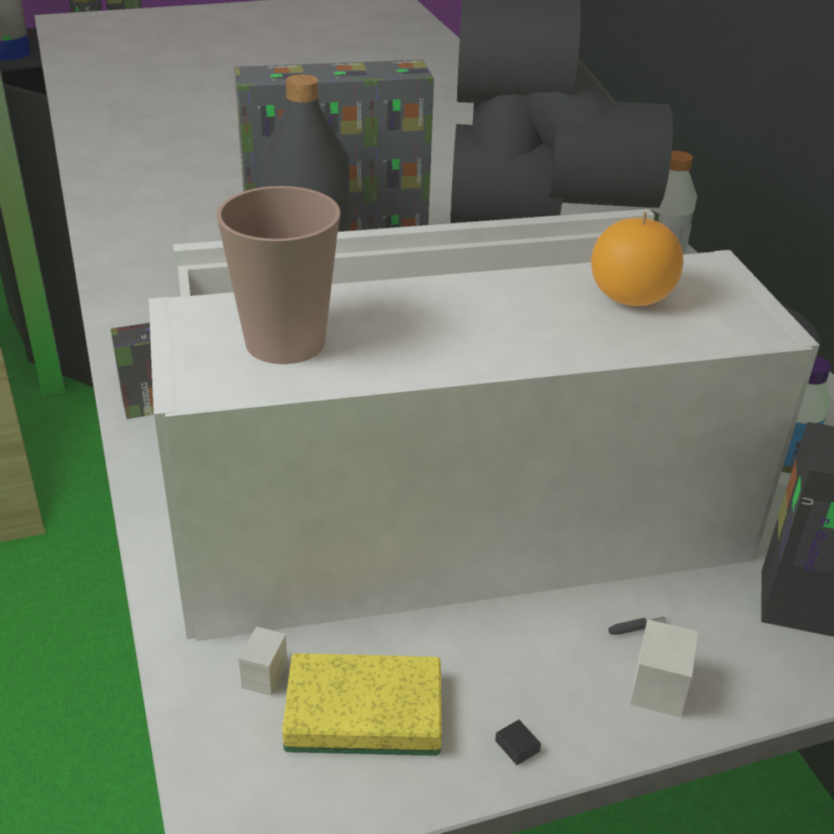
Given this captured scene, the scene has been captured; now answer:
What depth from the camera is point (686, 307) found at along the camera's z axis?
34.19 inches

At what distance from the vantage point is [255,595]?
85.0 centimetres

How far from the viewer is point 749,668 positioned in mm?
860

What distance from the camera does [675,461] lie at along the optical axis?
2.834 ft

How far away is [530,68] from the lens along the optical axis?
3.347 ft

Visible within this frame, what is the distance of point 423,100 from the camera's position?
112.5 cm

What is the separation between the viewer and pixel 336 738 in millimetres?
774

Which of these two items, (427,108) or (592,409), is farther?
(427,108)

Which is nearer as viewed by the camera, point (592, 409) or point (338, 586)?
point (592, 409)

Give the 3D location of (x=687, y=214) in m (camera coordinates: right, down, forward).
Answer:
(0.326, -0.244, 1.300)

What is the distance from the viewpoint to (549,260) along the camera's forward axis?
1.04 metres

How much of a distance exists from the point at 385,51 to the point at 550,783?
159.6 cm

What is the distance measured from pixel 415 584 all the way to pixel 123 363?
0.39 metres

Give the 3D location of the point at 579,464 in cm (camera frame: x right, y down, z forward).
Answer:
(12.7, 3.7, 84.3)

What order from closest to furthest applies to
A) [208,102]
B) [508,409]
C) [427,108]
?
1. [508,409]
2. [427,108]
3. [208,102]

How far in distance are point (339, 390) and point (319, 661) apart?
214 mm

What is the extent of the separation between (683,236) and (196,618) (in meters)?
0.78

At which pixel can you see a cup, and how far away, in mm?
(281, 268), 728 mm
